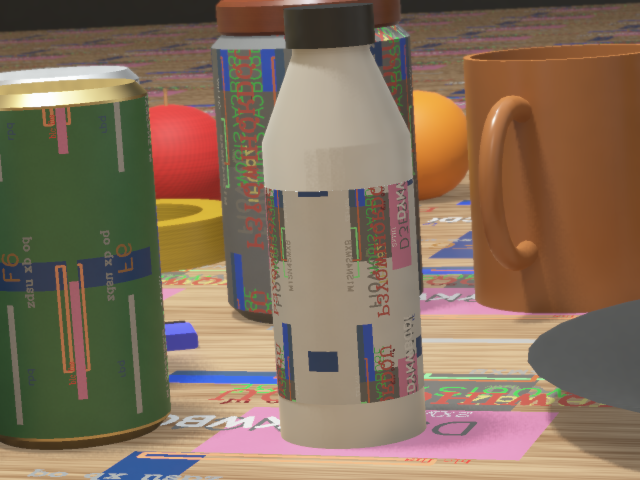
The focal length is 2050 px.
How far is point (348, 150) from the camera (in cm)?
66.3
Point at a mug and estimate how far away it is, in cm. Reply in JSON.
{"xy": [554, 176], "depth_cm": 87.3}
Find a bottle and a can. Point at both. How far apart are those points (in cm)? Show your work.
Bottle: pixel (342, 240), depth: about 66.7 cm
Can: pixel (79, 267), depth: about 68.8 cm
Gap across the image: about 8.8 cm
Depth gap = 68.8 - 66.7 = 2.1 cm
Distance = sqrt(gap across the image^2 + depth gap^2) = sqrt(8.8^2 + 2.1^2) = 9.0 cm
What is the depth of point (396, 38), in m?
0.885
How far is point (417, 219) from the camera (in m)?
0.909
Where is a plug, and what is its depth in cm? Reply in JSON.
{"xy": [180, 336], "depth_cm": 85.3}
